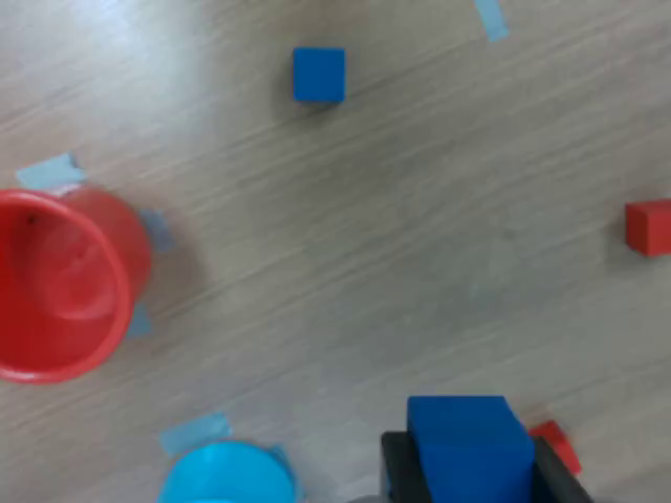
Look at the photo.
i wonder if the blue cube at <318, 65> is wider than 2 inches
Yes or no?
no
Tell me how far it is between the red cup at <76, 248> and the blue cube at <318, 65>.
6.7 inches
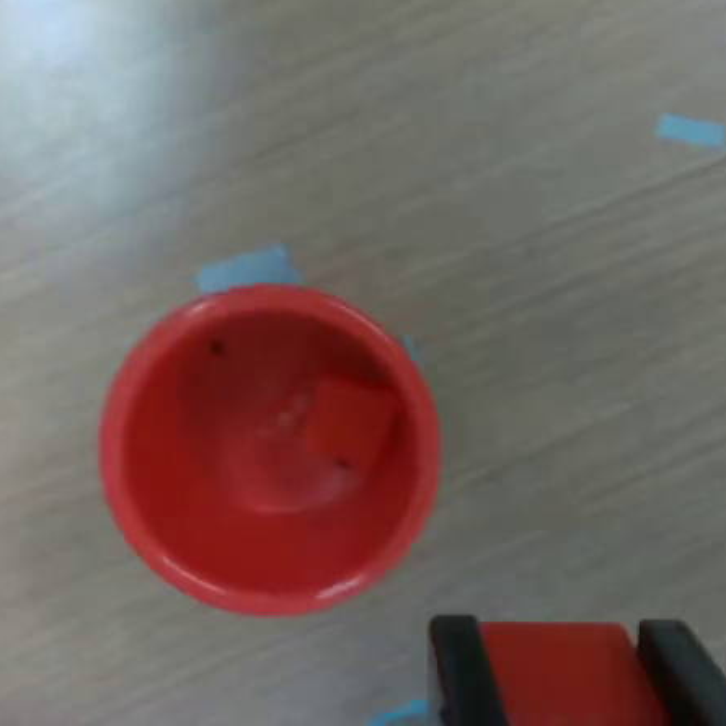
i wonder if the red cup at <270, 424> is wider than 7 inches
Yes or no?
no
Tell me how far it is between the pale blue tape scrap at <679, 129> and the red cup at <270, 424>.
6.8 inches
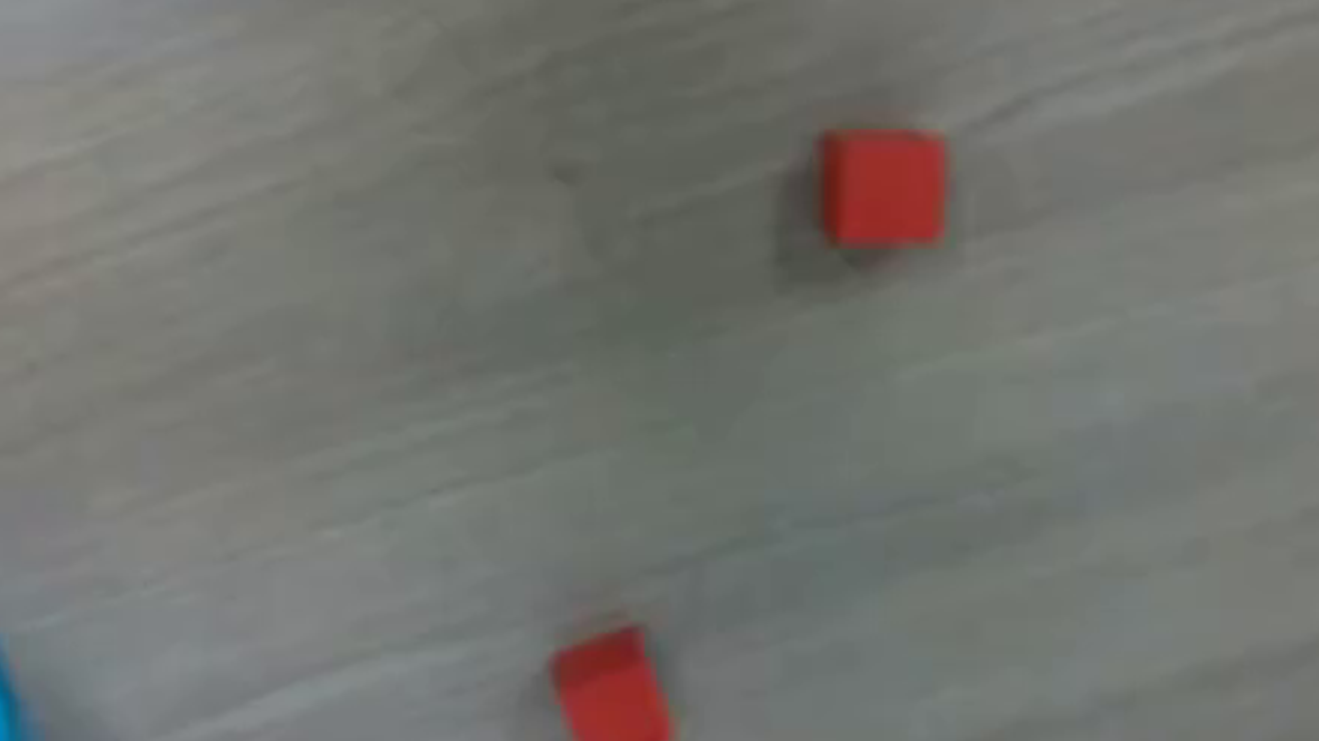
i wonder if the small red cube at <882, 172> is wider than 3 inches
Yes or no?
no
